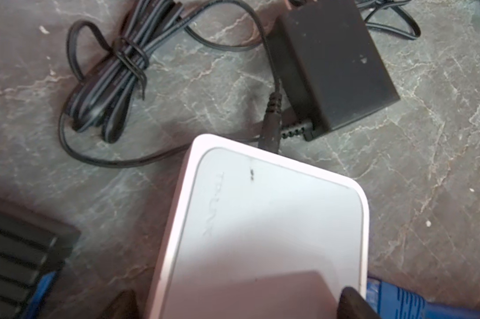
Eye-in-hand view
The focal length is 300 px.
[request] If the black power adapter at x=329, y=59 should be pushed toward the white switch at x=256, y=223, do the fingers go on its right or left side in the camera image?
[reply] right
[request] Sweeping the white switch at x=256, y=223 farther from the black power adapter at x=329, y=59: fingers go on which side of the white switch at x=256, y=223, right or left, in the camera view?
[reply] right
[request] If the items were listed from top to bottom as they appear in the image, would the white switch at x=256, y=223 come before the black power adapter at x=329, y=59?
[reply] no
